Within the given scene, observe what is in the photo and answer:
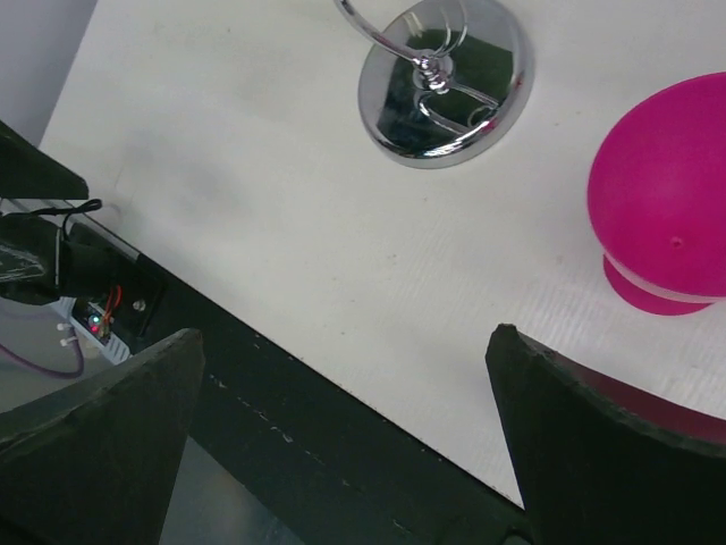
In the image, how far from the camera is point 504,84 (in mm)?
369

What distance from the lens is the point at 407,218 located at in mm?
410

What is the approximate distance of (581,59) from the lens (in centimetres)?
36.4

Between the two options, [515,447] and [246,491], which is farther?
[246,491]

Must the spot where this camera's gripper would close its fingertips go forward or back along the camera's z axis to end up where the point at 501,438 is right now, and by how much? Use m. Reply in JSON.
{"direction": "forward", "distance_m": 0.200}

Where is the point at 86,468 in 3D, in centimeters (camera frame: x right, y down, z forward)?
(-4.7, 3.3, 8.1)

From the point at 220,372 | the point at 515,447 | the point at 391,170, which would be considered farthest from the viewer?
the point at 220,372

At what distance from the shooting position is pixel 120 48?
0.65m

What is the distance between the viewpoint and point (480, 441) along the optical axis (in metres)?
0.35

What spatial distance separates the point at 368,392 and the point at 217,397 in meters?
0.17

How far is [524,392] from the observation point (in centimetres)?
12.0

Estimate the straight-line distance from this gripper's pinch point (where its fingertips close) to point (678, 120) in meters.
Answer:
0.14

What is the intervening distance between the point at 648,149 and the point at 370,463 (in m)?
0.31

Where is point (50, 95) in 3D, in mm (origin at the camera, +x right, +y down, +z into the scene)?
(-474, -267, 726)

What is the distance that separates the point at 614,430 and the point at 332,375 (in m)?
0.35

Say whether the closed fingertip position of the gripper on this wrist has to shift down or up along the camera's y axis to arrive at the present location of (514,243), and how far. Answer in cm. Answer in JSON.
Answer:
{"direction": "up", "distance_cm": 4.1}

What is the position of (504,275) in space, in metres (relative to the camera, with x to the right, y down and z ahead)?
(0.105, 0.002, 0.366)

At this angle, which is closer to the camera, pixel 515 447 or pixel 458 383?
pixel 515 447

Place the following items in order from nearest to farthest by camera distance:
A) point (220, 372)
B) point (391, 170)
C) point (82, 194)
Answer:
1. point (82, 194)
2. point (391, 170)
3. point (220, 372)

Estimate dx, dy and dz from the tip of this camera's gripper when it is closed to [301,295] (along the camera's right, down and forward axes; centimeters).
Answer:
(-5.2, 0.2, 30.0)

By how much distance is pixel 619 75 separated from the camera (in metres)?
0.35

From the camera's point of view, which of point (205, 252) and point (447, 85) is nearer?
point (447, 85)

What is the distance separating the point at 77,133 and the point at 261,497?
55.2 cm

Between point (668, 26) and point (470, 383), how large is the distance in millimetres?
284

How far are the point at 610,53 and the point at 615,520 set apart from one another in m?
0.36

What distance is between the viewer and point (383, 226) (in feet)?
1.38

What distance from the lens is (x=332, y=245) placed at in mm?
440
